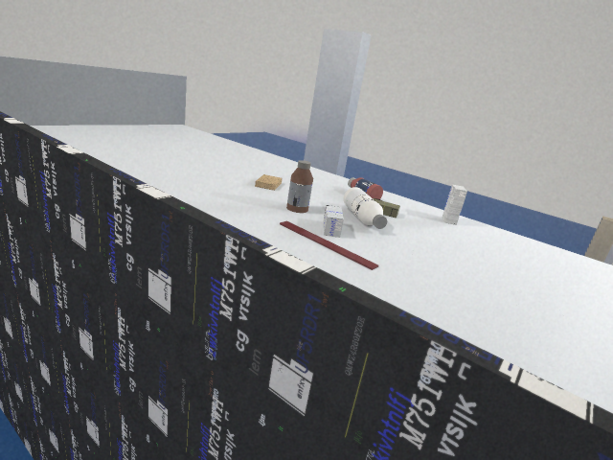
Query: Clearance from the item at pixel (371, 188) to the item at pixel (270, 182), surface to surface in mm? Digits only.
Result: 196
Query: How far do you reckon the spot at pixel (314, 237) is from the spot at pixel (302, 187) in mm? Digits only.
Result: 156
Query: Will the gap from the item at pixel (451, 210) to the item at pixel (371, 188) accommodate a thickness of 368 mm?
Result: No
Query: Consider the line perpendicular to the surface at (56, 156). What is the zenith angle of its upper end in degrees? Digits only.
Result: 90
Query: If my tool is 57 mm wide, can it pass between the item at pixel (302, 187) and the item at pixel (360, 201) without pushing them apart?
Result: Yes
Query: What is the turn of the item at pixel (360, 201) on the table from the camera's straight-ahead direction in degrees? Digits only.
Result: 18
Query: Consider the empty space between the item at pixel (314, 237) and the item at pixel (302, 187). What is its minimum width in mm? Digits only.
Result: 74
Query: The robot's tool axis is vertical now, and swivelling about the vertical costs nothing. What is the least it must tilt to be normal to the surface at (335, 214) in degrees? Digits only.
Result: 2
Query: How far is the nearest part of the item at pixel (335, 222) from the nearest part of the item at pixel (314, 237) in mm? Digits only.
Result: 21
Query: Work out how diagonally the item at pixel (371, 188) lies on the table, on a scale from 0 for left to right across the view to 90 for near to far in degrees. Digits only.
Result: 56
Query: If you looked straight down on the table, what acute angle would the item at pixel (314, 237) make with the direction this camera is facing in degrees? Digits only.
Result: 52
